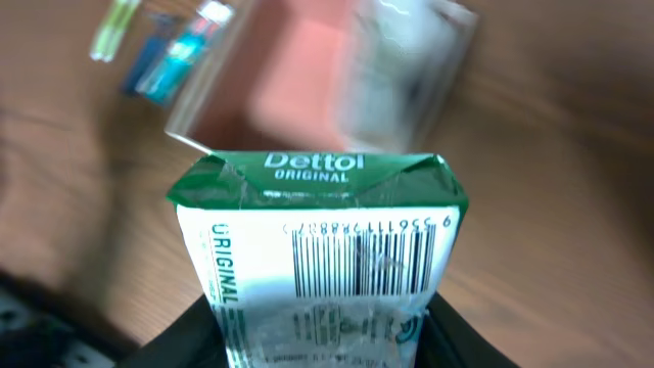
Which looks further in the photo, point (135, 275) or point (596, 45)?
point (135, 275)

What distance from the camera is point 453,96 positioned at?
13.23 inches

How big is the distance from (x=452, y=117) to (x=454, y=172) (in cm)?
5.7

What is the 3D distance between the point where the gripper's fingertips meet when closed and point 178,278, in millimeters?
327

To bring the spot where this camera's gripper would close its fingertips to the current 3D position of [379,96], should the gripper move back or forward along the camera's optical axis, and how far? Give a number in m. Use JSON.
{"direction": "forward", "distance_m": 0.152}

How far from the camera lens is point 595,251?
29.0 cm

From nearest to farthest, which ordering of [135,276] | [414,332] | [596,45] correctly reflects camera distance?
[414,332], [596,45], [135,276]

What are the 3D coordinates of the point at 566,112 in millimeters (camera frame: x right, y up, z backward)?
(231, 66, -312)

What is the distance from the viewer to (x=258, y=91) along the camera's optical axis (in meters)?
0.38

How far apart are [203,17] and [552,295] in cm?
46.4

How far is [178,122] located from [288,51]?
0.514 feet

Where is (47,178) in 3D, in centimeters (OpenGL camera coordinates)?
(-36.0, 0.6, -42.8)

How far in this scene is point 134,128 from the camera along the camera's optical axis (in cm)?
41.1

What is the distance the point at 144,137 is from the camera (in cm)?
40.6

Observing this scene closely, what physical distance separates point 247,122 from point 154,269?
199 millimetres

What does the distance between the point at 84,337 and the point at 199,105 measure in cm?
30.4

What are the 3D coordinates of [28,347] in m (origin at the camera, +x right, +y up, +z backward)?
(-0.307, -0.171, -0.342)

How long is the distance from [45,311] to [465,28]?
0.58m

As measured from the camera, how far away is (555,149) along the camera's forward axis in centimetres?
30.9

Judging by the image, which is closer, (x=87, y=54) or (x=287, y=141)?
(x=287, y=141)

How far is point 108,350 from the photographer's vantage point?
371mm

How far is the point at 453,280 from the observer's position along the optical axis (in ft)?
1.02

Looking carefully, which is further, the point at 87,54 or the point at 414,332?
the point at 87,54

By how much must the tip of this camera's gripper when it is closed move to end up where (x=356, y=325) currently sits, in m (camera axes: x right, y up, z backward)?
(0.007, 0.006, 0.027)

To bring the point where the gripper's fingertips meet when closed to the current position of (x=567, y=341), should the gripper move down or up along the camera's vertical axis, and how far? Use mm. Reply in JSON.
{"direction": "down", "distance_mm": 103}

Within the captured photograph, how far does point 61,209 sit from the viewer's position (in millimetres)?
416

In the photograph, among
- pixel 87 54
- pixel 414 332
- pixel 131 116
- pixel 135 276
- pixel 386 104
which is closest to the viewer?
pixel 414 332
